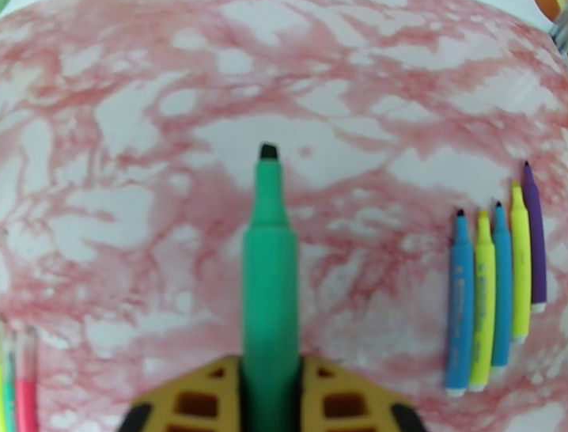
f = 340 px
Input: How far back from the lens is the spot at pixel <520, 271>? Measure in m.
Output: 0.18 m
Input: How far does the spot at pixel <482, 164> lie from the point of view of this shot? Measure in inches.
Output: 9 in
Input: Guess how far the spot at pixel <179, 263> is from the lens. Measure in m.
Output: 0.19 m
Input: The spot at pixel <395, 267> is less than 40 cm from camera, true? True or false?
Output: true
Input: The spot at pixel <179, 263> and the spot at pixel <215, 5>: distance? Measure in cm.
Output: 24 cm
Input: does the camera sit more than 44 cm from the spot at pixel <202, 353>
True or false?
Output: false
